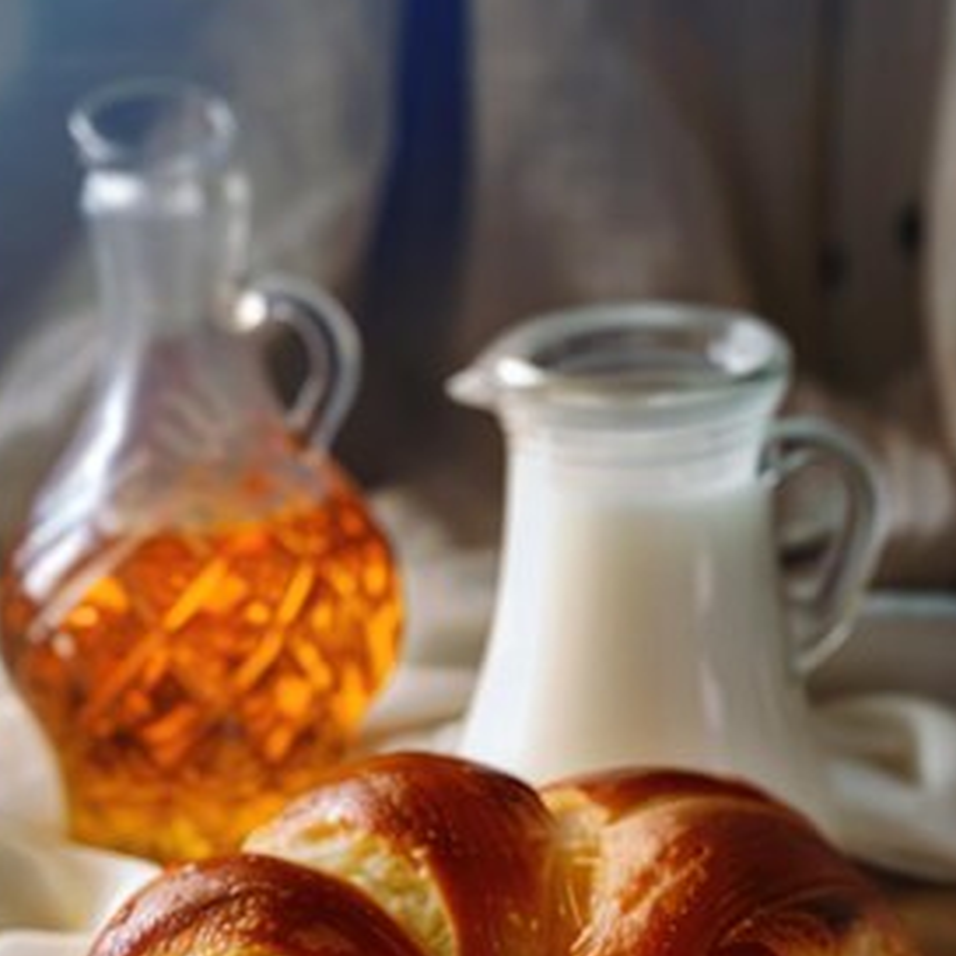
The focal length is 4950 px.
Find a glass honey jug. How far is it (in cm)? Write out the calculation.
Pixel: (194, 516)
Endpoints: (180, 82), (201, 852)
Span in pixels = √((201 - 180)² + (852 - 82)²) = 770 px
Real span ≈ 20.7 cm
Depth = focal length · real span / span in pixels = 4950 · 20.7 / 770 = 133.1 cm
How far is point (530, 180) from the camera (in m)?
1.59
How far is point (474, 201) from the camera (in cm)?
160.5
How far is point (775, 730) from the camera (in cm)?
130.6
